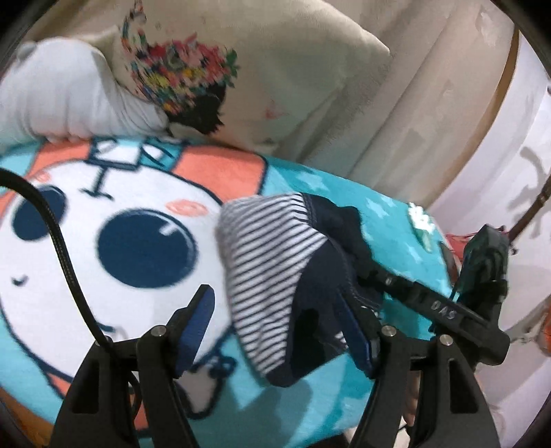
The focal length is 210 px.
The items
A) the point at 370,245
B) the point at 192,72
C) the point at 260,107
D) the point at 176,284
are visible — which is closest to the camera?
the point at 176,284

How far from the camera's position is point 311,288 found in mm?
149

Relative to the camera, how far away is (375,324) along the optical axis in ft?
0.255

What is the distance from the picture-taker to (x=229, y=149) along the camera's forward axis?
0.316 metres

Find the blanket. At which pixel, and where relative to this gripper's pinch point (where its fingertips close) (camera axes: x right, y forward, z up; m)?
(310, 396), offset (0.031, 0.005, -0.104)

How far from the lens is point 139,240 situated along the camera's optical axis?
0.173 metres

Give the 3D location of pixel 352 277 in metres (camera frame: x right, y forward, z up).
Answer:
(0.068, 0.170, -0.040)

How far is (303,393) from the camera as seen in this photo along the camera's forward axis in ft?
0.449

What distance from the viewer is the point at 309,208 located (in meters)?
0.184

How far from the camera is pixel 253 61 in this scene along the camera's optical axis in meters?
0.183

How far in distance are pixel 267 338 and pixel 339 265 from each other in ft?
0.259

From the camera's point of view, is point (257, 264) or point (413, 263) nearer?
point (257, 264)

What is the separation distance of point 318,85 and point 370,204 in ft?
0.828

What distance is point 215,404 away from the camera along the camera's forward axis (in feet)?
0.361

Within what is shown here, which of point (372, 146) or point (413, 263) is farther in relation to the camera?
point (372, 146)

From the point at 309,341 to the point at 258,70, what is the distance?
0.276 metres

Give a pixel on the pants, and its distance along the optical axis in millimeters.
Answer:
(276, 262), 160 millimeters

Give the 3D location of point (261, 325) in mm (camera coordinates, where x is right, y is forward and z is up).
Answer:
(-9, 145, -69)

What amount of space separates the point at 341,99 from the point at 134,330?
0.431 meters
